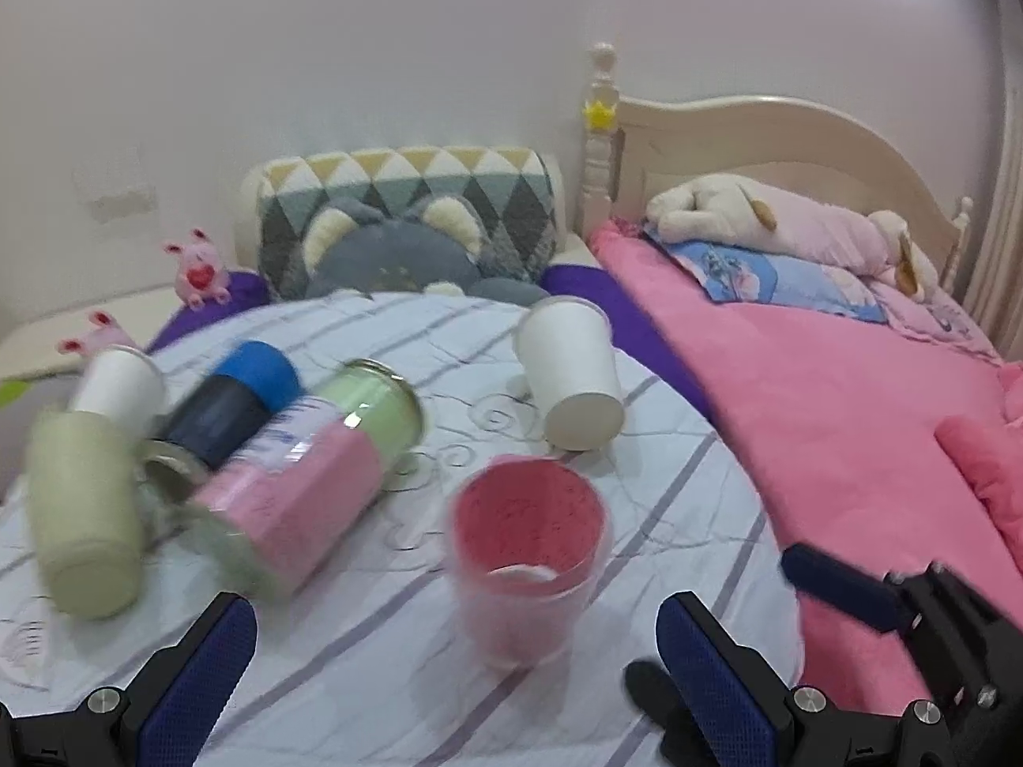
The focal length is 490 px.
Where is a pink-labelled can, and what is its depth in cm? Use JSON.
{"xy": [272, 512], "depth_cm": 19.4}
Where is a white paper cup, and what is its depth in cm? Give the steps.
Pixel: (562, 341)
Edges: (529, 380), (615, 365)
Size in the image = sqrt((615 - 529)^2 + (380 - 365)^2) = 87 px
Actual size ≈ 5.5 cm
Depth = focal length * actual size / size in the image = 490 * 5.5 / 87 = 31.0 cm
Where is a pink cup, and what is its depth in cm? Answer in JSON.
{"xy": [527, 527], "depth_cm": 21.6}
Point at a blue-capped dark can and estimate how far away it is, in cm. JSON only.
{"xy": [255, 380], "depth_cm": 27.3}
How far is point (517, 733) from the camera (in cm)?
17.2
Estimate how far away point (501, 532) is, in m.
0.21
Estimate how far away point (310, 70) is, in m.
0.84
